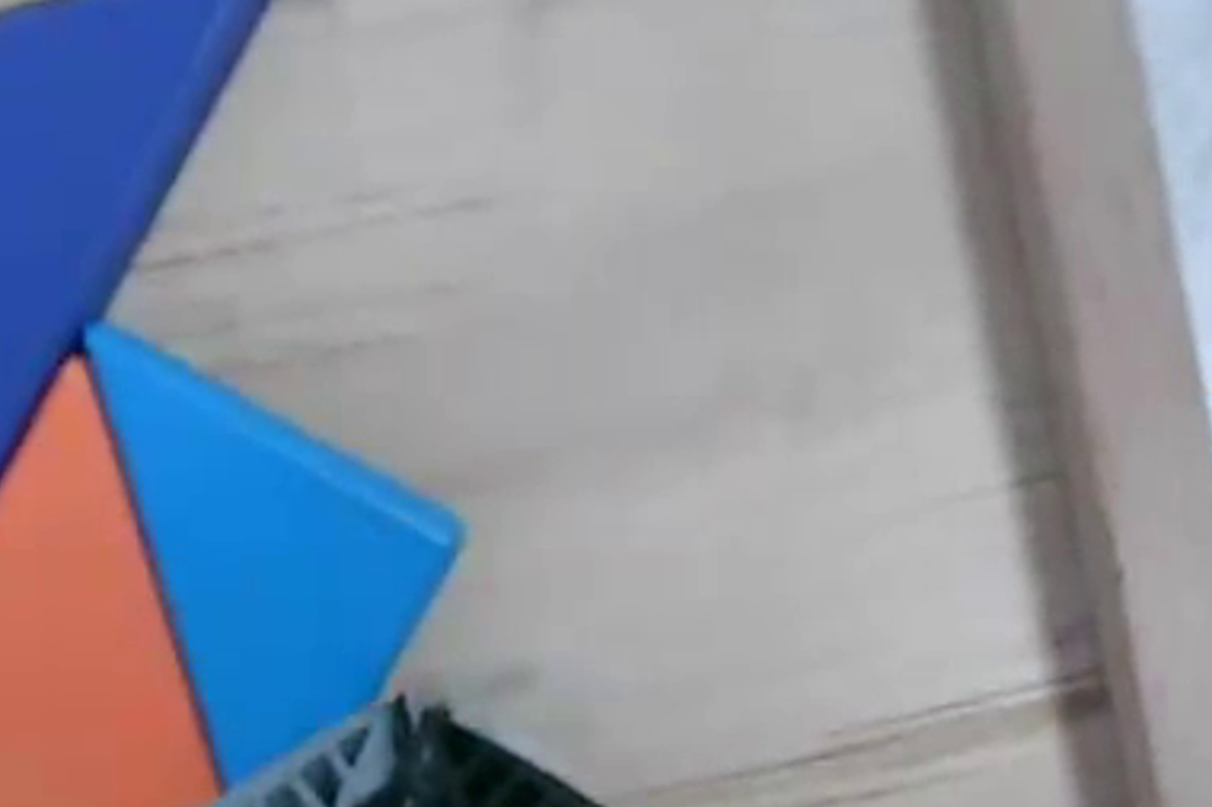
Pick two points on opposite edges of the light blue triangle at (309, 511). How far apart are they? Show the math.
Actual span ≈ 1.8 cm
Edge pixels: (155, 560), (396, 485)
Apparent span = √((396 - 155)² + (560 - 485)²) = 252 px
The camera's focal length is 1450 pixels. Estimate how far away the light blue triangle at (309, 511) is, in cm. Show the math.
Depth = focal length × actual span / apparent span = 1450 × 1.8 / 252 = 10.4 cm
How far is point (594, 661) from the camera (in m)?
0.114
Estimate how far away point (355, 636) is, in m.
0.106
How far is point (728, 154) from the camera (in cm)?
10.6
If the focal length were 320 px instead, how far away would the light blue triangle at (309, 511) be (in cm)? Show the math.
Depth = focal length × actual span / apparent span = 320 × 1.8 / 252 = 2.3 cm
